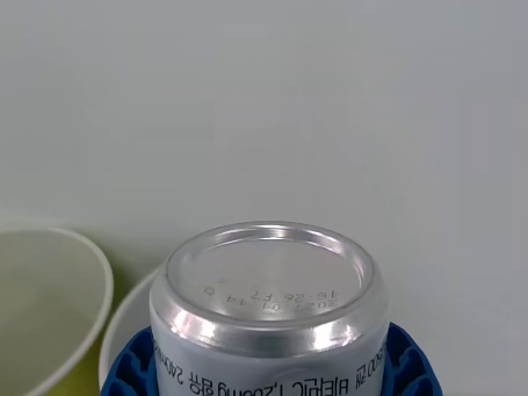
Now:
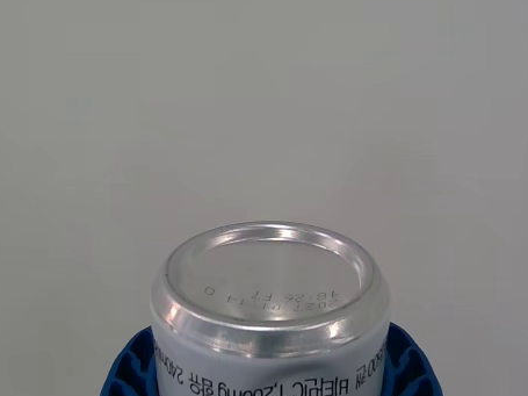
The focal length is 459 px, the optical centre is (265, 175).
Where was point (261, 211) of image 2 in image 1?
[226, 67]
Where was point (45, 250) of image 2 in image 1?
[63, 108]
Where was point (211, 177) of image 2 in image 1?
[188, 44]
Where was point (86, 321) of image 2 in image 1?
[101, 159]
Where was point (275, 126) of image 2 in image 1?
[232, 3]
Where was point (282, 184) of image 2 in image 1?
[239, 46]
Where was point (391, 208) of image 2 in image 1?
[315, 59]
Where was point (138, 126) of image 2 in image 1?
[128, 7]
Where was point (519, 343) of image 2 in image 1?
[396, 143]
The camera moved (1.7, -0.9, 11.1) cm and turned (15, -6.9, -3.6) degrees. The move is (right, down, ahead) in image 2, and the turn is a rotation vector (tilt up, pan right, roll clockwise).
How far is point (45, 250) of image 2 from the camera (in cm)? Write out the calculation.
Match in image 1: (63, 108)
Lens distortion: small
Without the rotation = (63, 108) rotated by (-15, 6.9, 3.6) degrees = (128, 219)
Disparity in x = 128 − 45 = 83 px
Pixels from centre = 128 − 265 = -137 px
Depth = (focal length × move right − pixels from centre × move ahead) ÷ disparity = (459 × 1.7 − (-137) × 11.1) ÷ 83 = (780.3 − (-1520.7)) ÷ 83 = 2301 ÷ 83 = 27.7 cm
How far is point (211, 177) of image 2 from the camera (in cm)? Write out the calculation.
Match in image 1: (188, 44)
Lens distortion: small
Without the rotation = (188, 44) rotated by (-15, 6.9, 3.6) degrees = (250, 166)
Disparity in x = 250 − 211 = 39 px
Pixels from centre = 250 − 265 = -15 px
Depth = (focal length × move right − pixels from centre × move ahead) ÷ disparity = (459 × 1.7 − (-15) × 11.1) ÷ 39 = (780.3 − (-166.5)) ÷ 39 = 946.8 ÷ 39 = 24.3 cm
